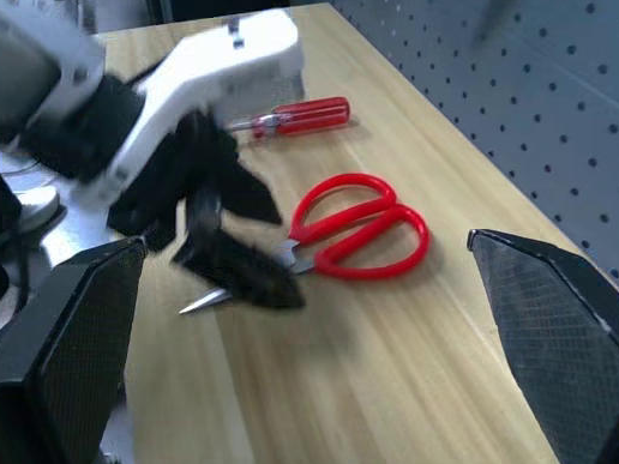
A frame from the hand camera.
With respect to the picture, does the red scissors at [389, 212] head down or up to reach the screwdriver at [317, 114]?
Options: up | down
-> up
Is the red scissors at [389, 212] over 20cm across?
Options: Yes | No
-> No
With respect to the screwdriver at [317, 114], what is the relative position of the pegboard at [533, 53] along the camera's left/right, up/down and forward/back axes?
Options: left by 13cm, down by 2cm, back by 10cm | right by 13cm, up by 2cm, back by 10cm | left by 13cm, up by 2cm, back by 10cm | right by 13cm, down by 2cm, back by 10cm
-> right by 13cm, up by 2cm, back by 10cm
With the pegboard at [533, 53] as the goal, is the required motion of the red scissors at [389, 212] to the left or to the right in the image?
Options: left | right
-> right
